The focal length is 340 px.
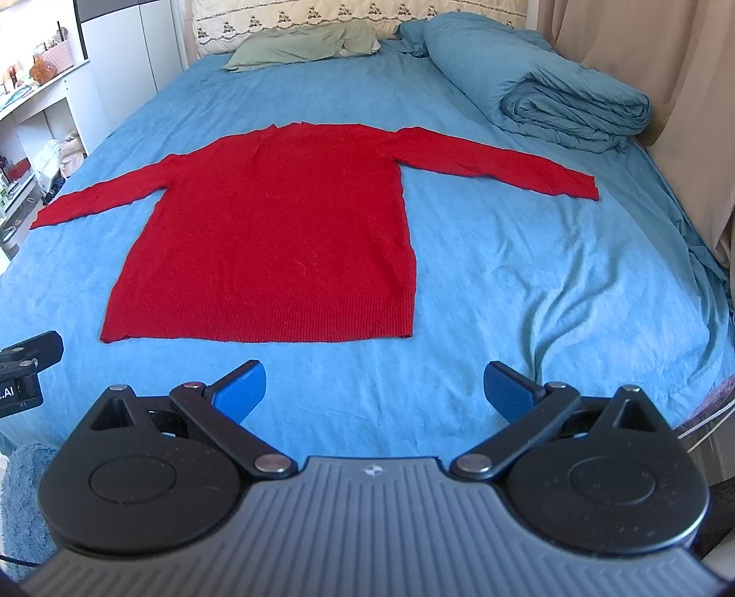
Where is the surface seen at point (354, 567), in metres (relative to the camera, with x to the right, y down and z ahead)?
(-0.003, 0.037, 0.040)

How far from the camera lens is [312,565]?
40 millimetres

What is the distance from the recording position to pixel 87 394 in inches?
12.87

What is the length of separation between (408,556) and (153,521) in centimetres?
4.2

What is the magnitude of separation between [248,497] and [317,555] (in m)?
0.018

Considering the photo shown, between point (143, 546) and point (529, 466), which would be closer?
point (143, 546)

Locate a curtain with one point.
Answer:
[666, 69]

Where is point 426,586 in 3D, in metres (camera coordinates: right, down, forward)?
(0.007, 0.038, 0.036)

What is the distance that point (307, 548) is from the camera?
4.3cm

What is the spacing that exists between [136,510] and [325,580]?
0.035 meters

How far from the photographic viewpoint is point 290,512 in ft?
0.163

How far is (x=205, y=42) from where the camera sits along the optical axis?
1116 millimetres

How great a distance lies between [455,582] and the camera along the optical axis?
37 millimetres

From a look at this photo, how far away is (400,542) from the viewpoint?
0.146ft

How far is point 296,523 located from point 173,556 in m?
0.022

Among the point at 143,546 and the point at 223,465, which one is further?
the point at 223,465

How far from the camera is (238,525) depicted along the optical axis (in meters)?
0.045
